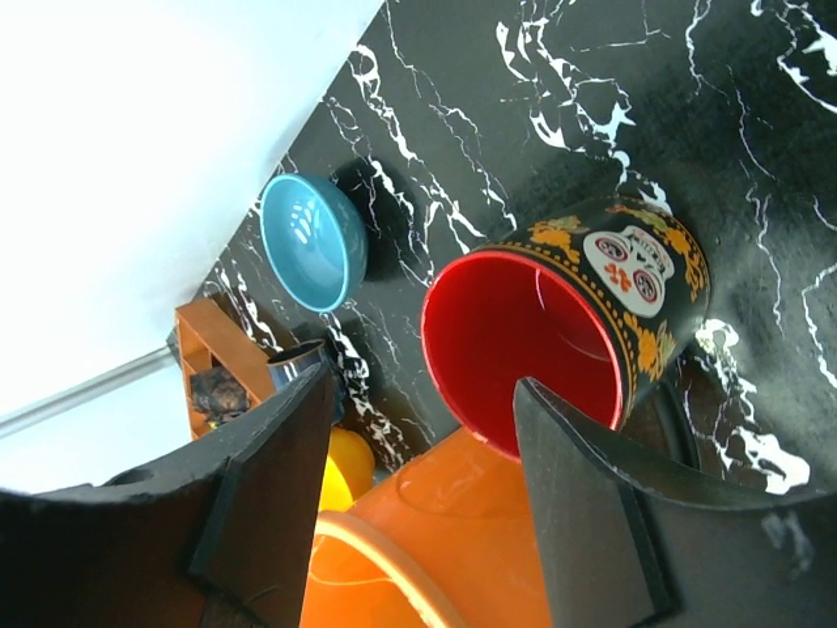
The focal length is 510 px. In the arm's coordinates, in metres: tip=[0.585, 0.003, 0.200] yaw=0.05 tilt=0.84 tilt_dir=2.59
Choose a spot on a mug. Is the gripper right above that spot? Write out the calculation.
Mug: pixel (585, 301)
Where the gripper would land: (655, 244)
Offset right in the picture ≈ 0.013 m (measured parallel to the ground, though from here the point appears left of the landing spot)
Offset up in the picture ≈ 0.006 m (measured parallel to the ground, though from here the point appears below the landing spot)
Picture right, in the arm's axes = (cos(yaw), sin(yaw)) = (cos(0.05), sin(0.05)) = (0.999, 0.050)
Picture up, in the arm's axes = (-sin(yaw), cos(yaw)) = (-0.050, 0.999)
Move = offset right × picture right + offset up × picture up = 0.013 × (0.999, 0.050) + 0.006 × (-0.050, 0.999) = (0.013, 0.007) m
Target = tip + move = (0.585, 0.003) + (0.013, 0.007) = (0.598, 0.010) m
Length of the move = √(0.013² + 0.007²) = 0.015 m
Lined up (within 0.02 m)? 0.015 < 0.02, so yes
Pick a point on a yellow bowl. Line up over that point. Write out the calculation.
Yellow bowl: pixel (349, 465)
Where the gripper would land: (655, 244)
Offset right in the picture ≈ -0.247 m
Offset up in the picture ≈ -0.274 m
Picture right, in the arm's axes = (cos(yaw), sin(yaw)) = (cos(0.05), sin(0.05)) = (0.999, 0.050)
Picture up, in the arm's axes = (-sin(yaw), cos(yaw)) = (-0.050, 0.999)
Move = offset right × picture right + offset up × picture up = -0.247 × (0.999, 0.050) + (-0.274) × (-0.050, 0.999) = (-0.233, -0.286) m
Target = tip + move = (0.585, 0.003) + (-0.233, -0.286) = (0.352, -0.283) m
Length of the move = √((-0.233)² + (-0.286)²) = 0.369 m
Lined up already (within 0.02 m)? 0.369 ≥ 0.02, so no
